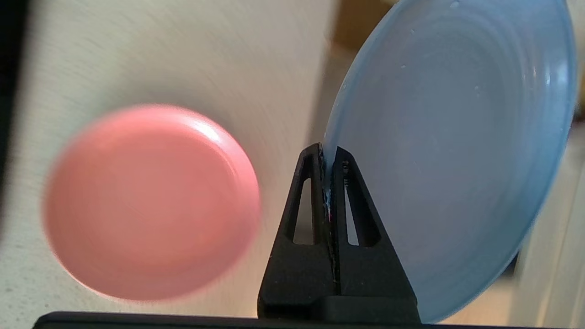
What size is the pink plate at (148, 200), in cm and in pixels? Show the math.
Real size ≈ 19.6 cm
Edge pixels: (102, 119), (197, 287)
Apparent size = √((197 − 102)² + (287 − 119)²) = 193 px
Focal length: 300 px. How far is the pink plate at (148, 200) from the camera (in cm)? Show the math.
Distance = focal length × real size ÷ apparent size = 300 × 19.6 ÷ 193 = 30.5 cm
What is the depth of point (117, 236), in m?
0.307
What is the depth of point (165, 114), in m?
0.312
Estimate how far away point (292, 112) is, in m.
0.375
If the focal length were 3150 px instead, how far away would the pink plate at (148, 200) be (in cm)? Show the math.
Distance = focal length × real size ÷ apparent size = 3150 × 19.6 ÷ 193 = 319.9 cm
